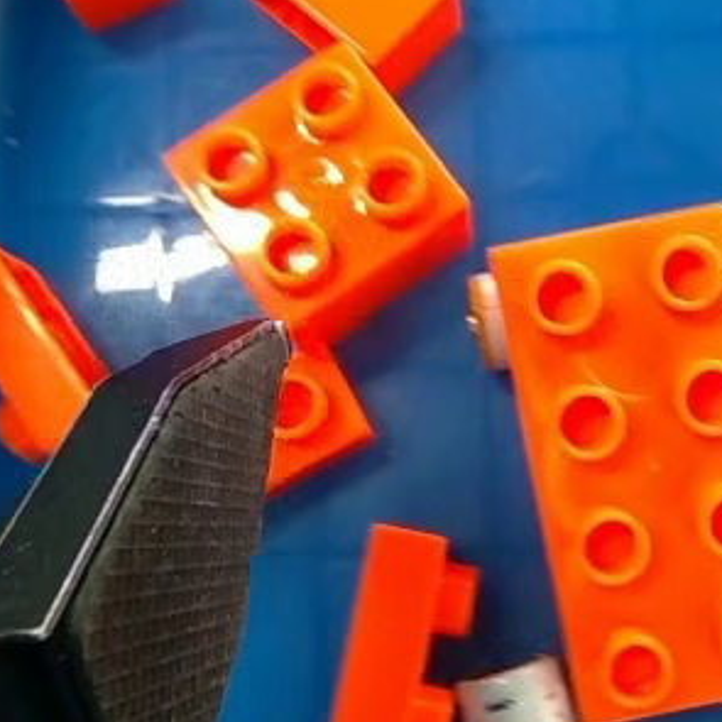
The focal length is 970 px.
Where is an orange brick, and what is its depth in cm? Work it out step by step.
Position in the image: (666, 527)
Opposite edges: (608, 225), (702, 703)
Size in the image = √((702 − 608)² + (703 − 225)²) = 487 px
Real size ≈ 6.1 cm
Distance from the camera = focal length × real size / size in the image = 970 × 6.1 / 487 = 12.1 cm
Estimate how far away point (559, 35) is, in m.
0.156
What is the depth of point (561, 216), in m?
0.148
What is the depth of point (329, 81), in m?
0.138
